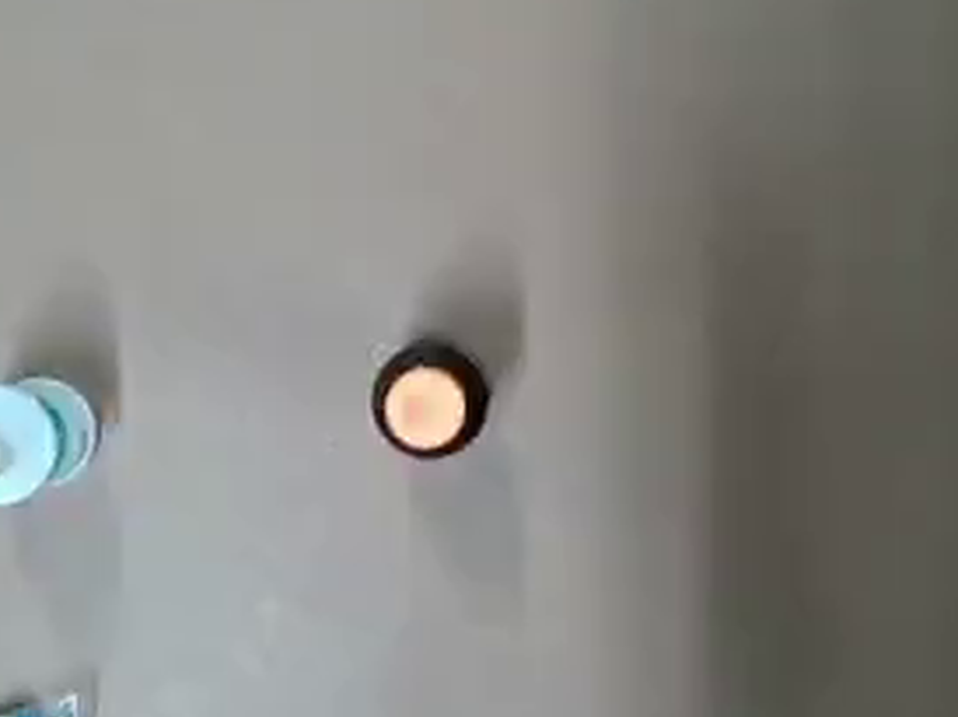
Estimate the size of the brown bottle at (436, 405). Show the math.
True span ≈ 4.4 cm
Edges: (389, 358), (471, 440)
Span in the image = sqrt((471 - 389)^2 + (440 - 358)^2) = 116 px
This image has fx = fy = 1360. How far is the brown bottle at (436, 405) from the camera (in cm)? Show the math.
Depth = focal length * true span / span in the image = 1360 * 4.4 / 116 = 51.6 cm
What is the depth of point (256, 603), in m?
0.59
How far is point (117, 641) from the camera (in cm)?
59.3
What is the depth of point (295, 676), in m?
0.60
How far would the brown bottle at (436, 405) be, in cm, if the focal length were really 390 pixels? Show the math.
Depth = focal length * true span / span in the image = 390 * 4.4 / 116 = 14.8 cm
